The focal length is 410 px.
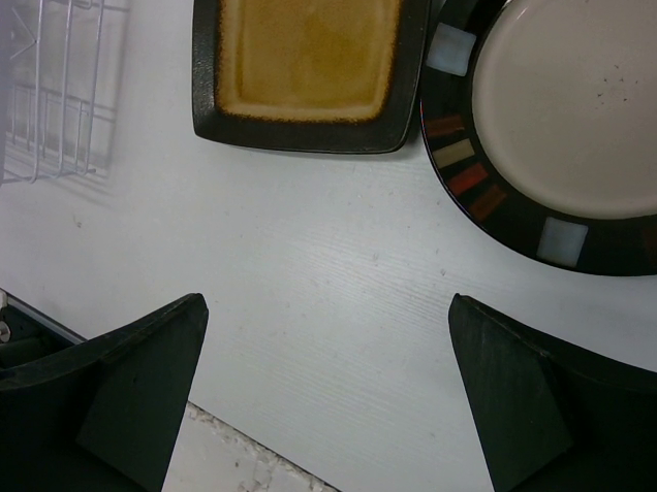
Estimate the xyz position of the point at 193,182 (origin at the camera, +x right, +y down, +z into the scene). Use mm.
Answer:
(-129, -61, 388)

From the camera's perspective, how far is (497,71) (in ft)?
0.85

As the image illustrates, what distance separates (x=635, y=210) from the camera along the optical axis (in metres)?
0.24

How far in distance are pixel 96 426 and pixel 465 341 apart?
0.10m

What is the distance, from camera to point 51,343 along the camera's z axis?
20.10 inches

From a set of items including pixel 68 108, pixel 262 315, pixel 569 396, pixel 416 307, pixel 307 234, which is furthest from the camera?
pixel 68 108

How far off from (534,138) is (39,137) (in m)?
0.53

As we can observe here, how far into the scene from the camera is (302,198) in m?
0.34

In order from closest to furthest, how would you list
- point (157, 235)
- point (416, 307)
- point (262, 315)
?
point (416, 307) → point (262, 315) → point (157, 235)

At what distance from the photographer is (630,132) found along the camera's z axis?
0.24 metres

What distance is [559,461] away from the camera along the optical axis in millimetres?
78

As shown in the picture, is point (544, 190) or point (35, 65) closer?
point (544, 190)

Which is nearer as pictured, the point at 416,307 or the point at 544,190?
the point at 544,190

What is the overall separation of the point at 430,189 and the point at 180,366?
8.79 inches

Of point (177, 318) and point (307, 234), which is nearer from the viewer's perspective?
point (177, 318)

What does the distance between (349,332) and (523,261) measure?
0.14 m

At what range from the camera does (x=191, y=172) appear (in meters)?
0.39

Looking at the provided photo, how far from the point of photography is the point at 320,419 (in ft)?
1.18

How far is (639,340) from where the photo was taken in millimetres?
253

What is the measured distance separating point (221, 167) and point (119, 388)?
30.6 cm

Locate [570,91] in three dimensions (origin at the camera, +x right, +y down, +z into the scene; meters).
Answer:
(0.147, -0.094, 0.246)

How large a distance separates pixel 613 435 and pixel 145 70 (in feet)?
1.48

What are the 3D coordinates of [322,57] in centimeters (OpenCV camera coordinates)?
(-0.4, -14.5, 31.0)
